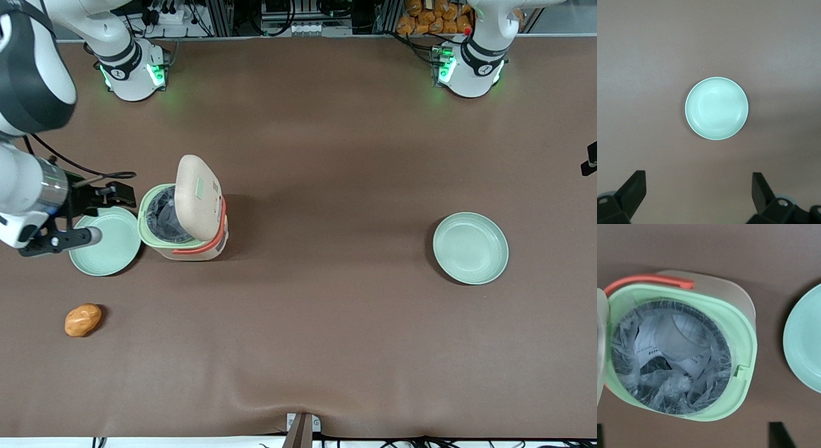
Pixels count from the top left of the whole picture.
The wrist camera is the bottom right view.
[request] Is the separation between the point at <723, 277> and the camera under 0.9m?
[reply] yes
[request] Estimate the real-world distance between the open cooker at pixel <739, 325> and the point at <776, 346>.
[reply] Going straight from the open cooker at pixel <739, 325> to the point at <776, 346> covers 0.201m.
[request] how far away is the open cooker at pixel <739, 325> from the camera in this shot
[reply] Along the camera's viewing axis, the open cooker at pixel <739, 325> is 0.317m out.
[request] Depth to the point at <811, 435>, please.
[reply] The z-distance from the camera to the point at <811, 435> is 0.550m.
[request] Is the point at <805, 326> in front of the point at <742, 352>, as seen from the camera?
[reply] no
[request] What's farther from the viewpoint: the point at <766, 403> or the point at <751, 346>?
[reply] Of the point at <766, 403> and the point at <751, 346>, the one with the larger depth is the point at <766, 403>.
[request] distance camera the point at <776, 346>
[reply] The point at <776, 346> appears at a camera distance of 0.499m.
